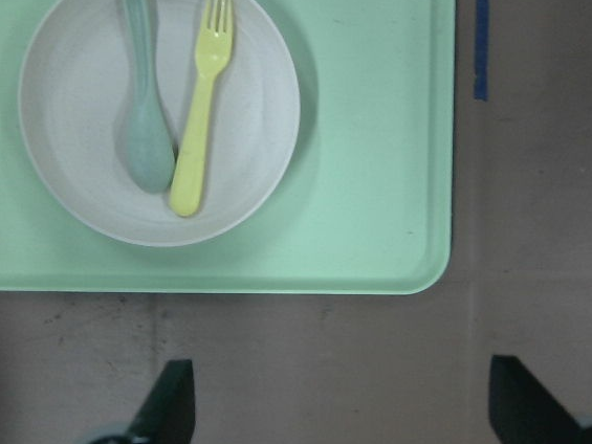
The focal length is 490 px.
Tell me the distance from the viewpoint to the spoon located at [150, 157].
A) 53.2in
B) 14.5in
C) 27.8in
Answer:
B)
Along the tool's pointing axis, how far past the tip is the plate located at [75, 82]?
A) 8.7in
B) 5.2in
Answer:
A)
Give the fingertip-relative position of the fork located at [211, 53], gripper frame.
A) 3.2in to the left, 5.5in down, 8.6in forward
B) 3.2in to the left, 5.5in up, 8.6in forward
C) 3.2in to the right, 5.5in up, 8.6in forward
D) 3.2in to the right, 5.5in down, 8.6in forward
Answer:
B)
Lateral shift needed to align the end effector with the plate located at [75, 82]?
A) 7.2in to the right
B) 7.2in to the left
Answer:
B)
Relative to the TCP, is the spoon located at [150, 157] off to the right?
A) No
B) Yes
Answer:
A)
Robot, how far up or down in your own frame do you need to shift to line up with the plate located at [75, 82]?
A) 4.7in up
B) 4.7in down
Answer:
A)
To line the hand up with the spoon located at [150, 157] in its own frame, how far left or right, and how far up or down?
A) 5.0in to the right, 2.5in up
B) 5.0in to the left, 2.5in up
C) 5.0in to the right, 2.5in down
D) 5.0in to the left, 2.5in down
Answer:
B)
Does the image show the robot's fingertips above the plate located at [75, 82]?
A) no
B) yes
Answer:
A)
